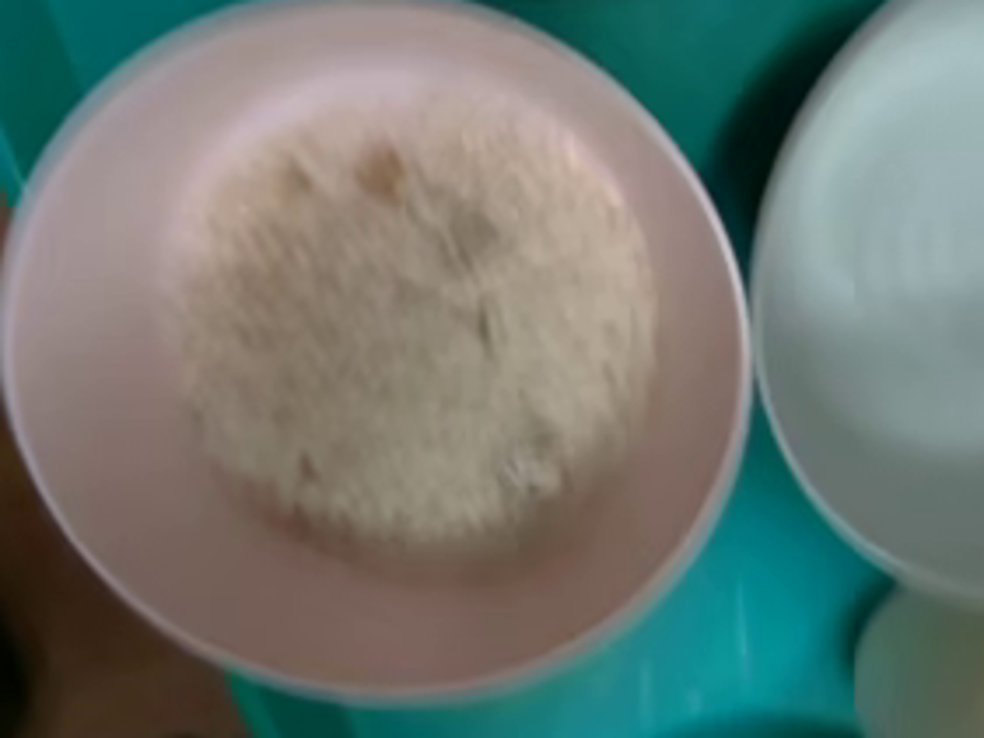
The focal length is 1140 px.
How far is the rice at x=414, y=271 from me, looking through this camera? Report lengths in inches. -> 8.4 inches
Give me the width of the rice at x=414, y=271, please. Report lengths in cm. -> 9.2 centimetres
